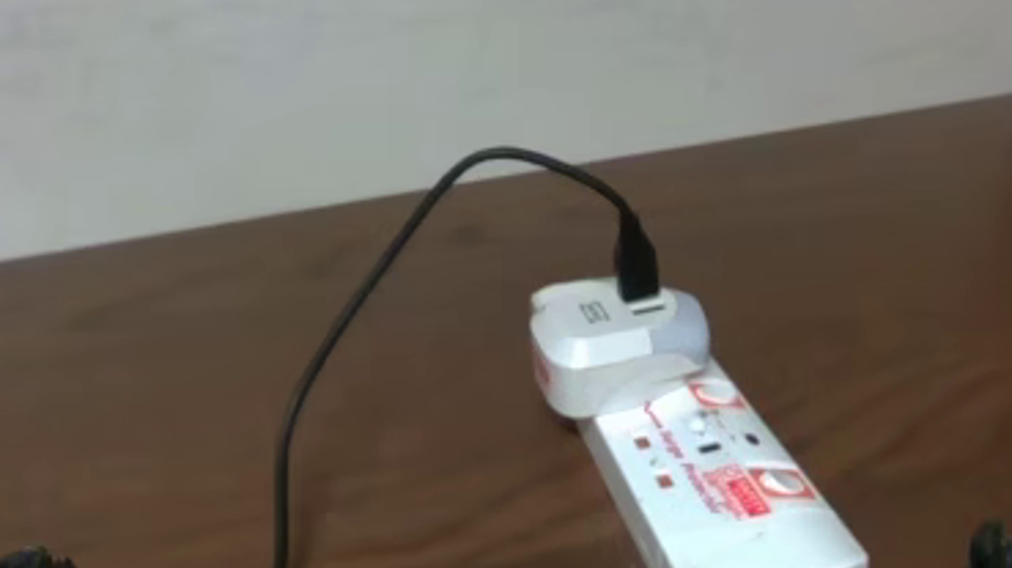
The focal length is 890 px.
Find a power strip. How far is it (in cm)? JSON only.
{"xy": [755, 555], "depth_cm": 28.1}
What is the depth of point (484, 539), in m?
0.331
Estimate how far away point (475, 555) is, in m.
0.323
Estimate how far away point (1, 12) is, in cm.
51.7
